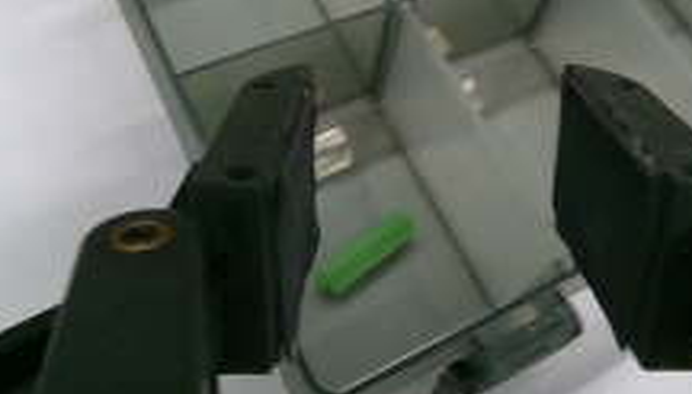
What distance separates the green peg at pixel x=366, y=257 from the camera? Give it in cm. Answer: Roughly 15.4 centimetres.
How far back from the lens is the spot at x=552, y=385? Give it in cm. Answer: Roughly 15.5 centimetres.
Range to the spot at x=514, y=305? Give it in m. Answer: Roughly 0.120 metres.
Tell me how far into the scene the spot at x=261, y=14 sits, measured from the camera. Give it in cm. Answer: Roughly 18.4 centimetres.
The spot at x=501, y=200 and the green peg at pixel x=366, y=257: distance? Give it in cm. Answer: Roughly 3.5 centimetres.
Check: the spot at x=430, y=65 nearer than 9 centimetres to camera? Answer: Nope.
